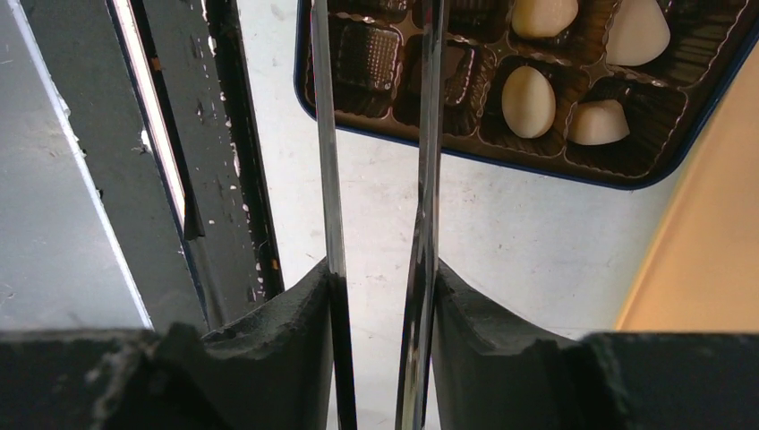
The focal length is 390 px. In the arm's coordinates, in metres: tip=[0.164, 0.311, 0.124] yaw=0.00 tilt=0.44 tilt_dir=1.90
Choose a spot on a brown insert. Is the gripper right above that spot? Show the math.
Brown insert: pixel (662, 89)
Where the gripper would land: (409, 162)
Error right in the image ≈ 0.121 m
Error up in the image ≈ 0.054 m
Image right, in the arm's axes = (cos(yaw), sin(yaw)) = (cos(0.00), sin(0.00)) = (1.000, 0.000)
Image up, in the arm's axes = (-sin(yaw), cos(yaw)) = (0.000, 1.000)
Move = error right * image right + error up * image up = 0.121 * (1.000, 0.000) + 0.054 * (0.000, 1.000) = (0.121, 0.054) m
New position = tip + move = (0.164, 0.311) + (0.121, 0.054) = (0.285, 0.365) m
Length of the move = sqrt(0.121^2 + 0.054^2) = 0.133 m
Lined up (within 0.02 m)? 0.133 >= 0.02, so no
